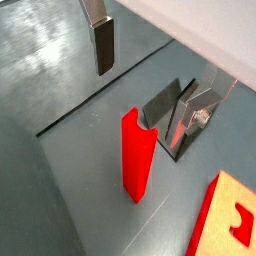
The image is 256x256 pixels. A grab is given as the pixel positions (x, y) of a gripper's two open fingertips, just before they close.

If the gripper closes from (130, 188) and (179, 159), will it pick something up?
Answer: No

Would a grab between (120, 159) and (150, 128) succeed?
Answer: Yes

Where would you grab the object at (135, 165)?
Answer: [[117, 166], [154, 126]]

